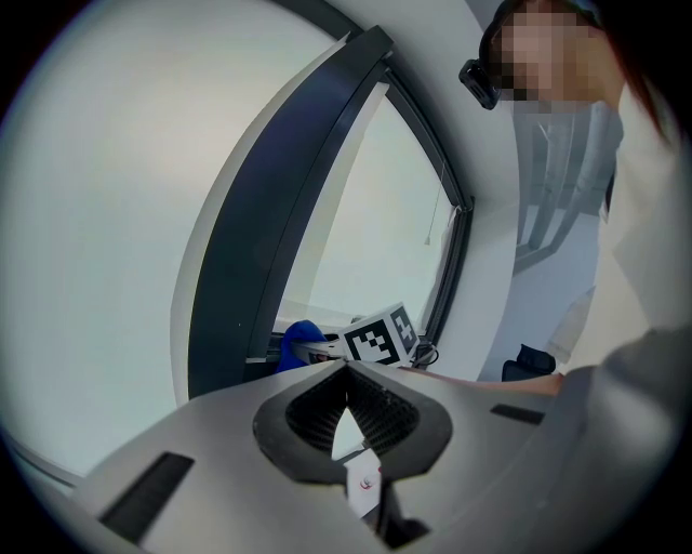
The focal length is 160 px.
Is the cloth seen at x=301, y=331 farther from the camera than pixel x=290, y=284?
No
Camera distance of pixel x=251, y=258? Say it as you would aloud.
One hundred seventy-three millimetres
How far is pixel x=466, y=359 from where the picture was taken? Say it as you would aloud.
Six hundred twenty-eight millimetres
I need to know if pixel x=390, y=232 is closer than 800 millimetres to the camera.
Yes
